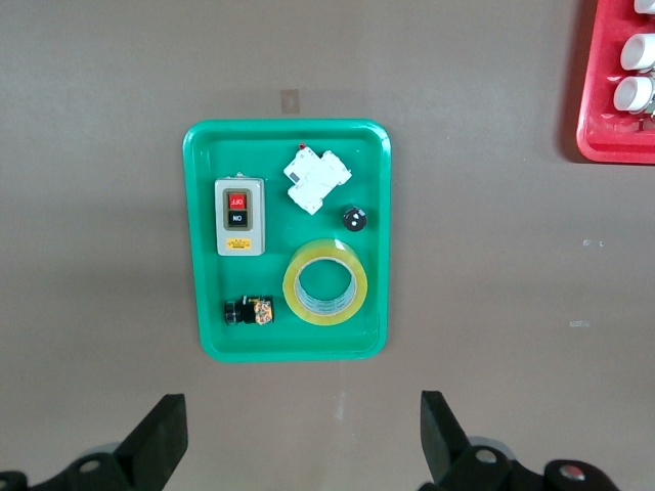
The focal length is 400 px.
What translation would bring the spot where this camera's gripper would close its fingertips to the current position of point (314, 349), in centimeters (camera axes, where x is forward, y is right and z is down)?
(41.1, -1.3, 8.2)

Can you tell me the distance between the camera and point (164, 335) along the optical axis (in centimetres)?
58.2

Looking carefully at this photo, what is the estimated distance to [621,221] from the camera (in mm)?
568

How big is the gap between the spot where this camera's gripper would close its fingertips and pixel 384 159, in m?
0.395

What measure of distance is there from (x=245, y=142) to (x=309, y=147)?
85mm

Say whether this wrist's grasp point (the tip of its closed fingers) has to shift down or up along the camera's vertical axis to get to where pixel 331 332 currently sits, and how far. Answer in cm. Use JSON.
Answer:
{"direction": "down", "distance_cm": 6.1}

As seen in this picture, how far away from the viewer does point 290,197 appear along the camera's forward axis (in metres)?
0.541

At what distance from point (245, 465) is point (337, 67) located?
62.0 cm

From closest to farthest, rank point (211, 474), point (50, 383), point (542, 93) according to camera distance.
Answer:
point (542, 93) < point (50, 383) < point (211, 474)

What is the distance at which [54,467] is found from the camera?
628 mm

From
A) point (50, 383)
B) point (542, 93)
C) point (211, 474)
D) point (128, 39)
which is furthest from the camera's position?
point (211, 474)

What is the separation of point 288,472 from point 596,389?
517mm

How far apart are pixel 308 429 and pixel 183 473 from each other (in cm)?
21.9

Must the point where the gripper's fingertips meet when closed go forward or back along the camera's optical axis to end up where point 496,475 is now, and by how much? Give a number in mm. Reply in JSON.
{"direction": "back", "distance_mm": 68}

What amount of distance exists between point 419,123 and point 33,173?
516 millimetres

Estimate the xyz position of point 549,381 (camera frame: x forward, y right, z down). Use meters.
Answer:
(0.625, 0.347, 0.208)

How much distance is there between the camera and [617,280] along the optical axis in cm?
58.9

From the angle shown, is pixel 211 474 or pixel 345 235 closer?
pixel 345 235

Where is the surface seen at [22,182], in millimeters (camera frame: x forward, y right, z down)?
(523, -411, -90)

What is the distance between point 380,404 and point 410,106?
44.5 cm

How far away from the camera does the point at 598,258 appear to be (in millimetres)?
580

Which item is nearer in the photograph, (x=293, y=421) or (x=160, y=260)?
(x=160, y=260)

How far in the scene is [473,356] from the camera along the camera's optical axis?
23.99 inches

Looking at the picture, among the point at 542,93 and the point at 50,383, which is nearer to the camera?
the point at 542,93

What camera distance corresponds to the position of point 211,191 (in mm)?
526

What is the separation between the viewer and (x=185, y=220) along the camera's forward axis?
0.544 m

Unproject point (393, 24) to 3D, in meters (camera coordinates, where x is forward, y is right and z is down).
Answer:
(0.495, 0.079, -0.284)
